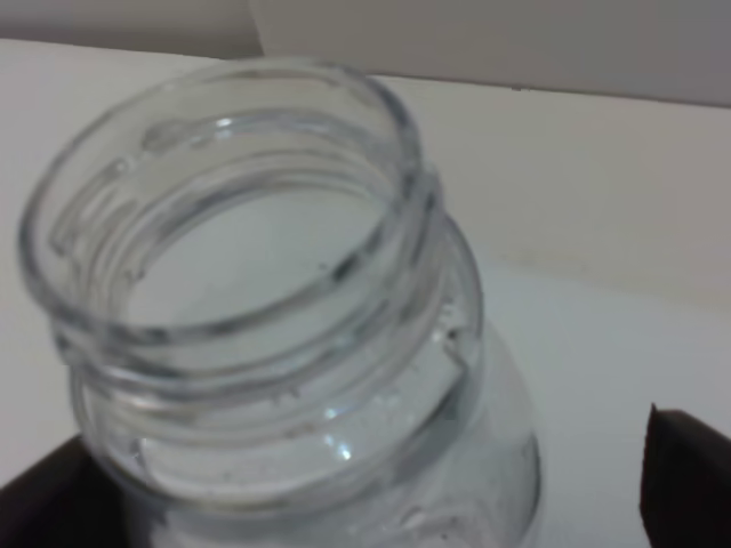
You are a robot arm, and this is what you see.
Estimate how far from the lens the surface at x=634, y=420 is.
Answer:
~232 mm
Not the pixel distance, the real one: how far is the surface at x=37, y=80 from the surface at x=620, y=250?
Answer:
~317 mm
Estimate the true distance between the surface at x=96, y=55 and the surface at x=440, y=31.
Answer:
~199 mm
